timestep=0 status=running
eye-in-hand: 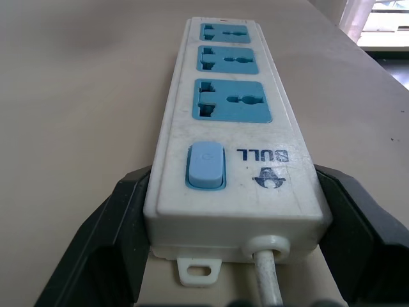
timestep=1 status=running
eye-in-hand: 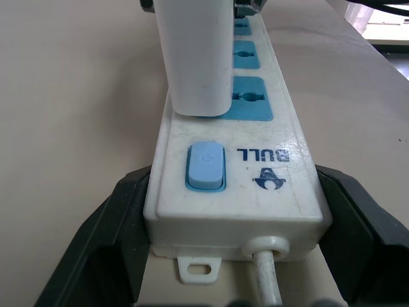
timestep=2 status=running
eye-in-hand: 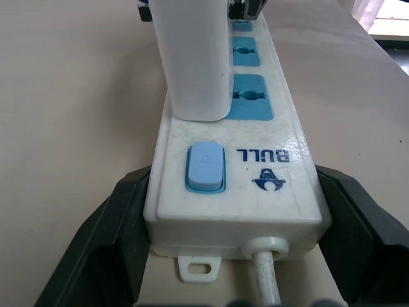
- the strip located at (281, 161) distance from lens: 9 cm
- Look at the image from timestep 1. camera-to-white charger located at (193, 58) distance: 8 cm
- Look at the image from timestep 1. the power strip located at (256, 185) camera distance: 8 cm
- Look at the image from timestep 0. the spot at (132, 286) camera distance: 7 cm
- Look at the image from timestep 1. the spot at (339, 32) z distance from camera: 24 cm
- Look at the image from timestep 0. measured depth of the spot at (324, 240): 8 cm
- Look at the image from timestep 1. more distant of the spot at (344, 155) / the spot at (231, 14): The spot at (344, 155)
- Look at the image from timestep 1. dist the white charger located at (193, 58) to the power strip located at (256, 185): 5 cm
